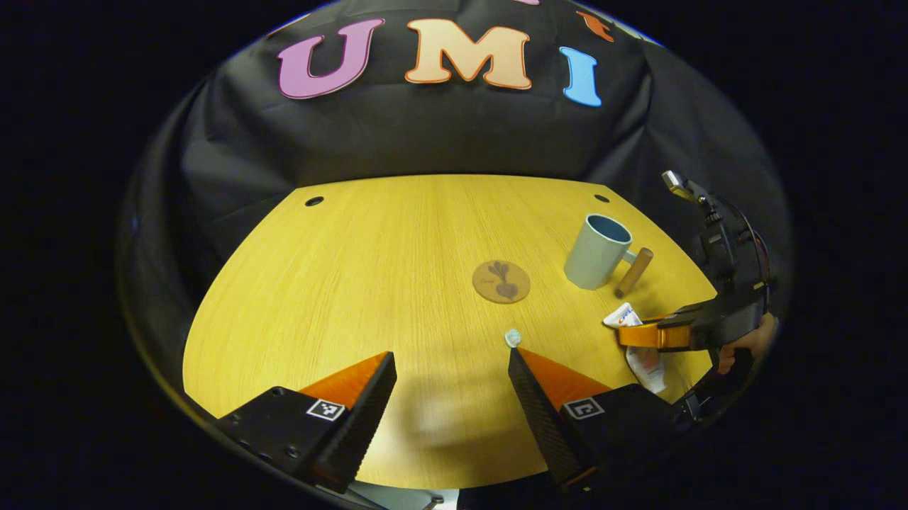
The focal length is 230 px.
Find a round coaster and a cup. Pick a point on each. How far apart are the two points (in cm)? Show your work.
Round coaster: pixel (499, 278), depth ≈ 30.2 cm
Cup: pixel (604, 241), depth ≈ 23.7 cm
Gap in the image plane ≈ 13.6 cm
Depth gap = 30.2 - 23.7 = 6.5 cm
Total distance = √(gap in the image plane² + depth gap²) = √(13.6² + 6.5²) = 15.1 cm
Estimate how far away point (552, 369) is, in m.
0.11
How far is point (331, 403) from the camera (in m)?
0.07
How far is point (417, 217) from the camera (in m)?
0.43
